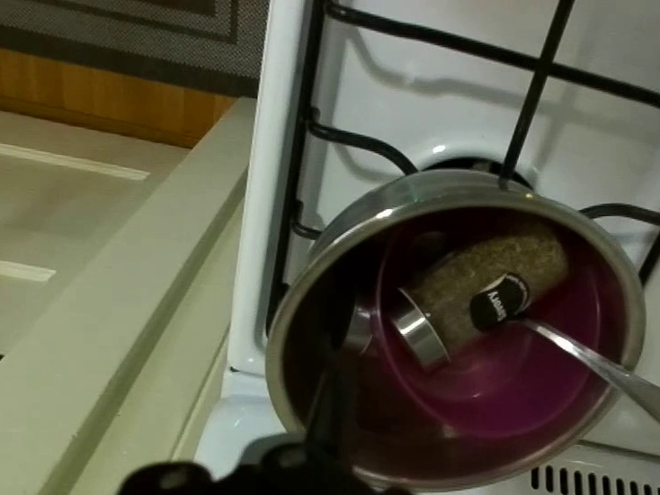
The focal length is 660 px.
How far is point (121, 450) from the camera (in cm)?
51.6
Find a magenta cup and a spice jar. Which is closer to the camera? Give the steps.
Magenta cup: pixel (510, 383), depth ≈ 35.0 cm
Spice jar: pixel (482, 284), depth ≈ 30.4 cm
Depths: 30.4 < 35.0
Closer: spice jar
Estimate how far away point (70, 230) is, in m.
0.985
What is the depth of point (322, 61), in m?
0.360
